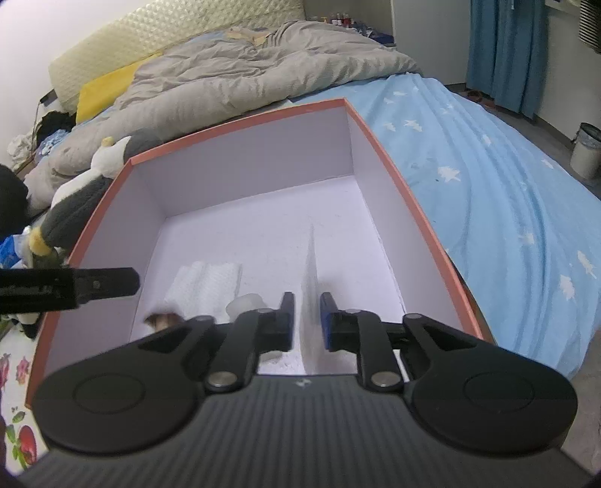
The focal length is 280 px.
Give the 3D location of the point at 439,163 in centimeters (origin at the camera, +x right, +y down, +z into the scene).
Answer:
(20.0, -10.2, 37.3)

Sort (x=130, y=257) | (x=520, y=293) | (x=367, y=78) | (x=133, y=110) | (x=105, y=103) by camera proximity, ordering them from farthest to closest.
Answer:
1. (x=105, y=103)
2. (x=367, y=78)
3. (x=133, y=110)
4. (x=130, y=257)
5. (x=520, y=293)

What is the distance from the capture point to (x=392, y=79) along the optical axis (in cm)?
64.0

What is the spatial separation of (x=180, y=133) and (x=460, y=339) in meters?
0.66

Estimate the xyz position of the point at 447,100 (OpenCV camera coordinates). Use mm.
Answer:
(321, -298, 520)

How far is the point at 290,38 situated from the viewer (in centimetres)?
87.1

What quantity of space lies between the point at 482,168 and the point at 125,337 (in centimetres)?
52.3

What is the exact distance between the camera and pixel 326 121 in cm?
32.6

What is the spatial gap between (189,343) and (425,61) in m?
2.09

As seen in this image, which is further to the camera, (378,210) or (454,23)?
(454,23)

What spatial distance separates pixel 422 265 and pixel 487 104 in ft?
7.19

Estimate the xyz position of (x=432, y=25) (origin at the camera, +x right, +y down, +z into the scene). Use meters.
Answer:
(0.843, -1.379, 1.326)

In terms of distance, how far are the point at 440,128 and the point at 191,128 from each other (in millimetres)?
530

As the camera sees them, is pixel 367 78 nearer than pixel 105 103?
Yes

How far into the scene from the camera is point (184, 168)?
1.143 feet

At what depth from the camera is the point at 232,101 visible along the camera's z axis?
56.4cm

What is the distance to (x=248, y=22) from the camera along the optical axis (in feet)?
4.55

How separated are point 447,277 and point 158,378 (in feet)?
0.44

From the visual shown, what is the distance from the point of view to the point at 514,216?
0.881ft

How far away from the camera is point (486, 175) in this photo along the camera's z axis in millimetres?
334

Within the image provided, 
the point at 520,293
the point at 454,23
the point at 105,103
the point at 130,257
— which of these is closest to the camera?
the point at 520,293

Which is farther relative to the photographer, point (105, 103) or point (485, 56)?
point (485, 56)

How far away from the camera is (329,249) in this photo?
305 millimetres
